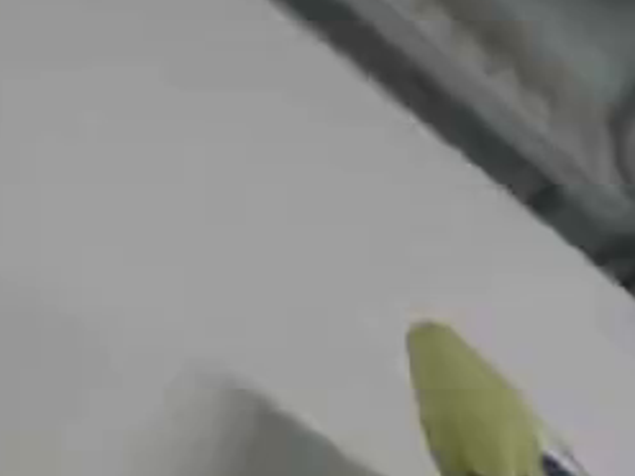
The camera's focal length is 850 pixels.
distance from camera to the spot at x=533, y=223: 23.4 in.
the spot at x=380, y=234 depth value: 17.1 in.
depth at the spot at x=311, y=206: 16.2 in.
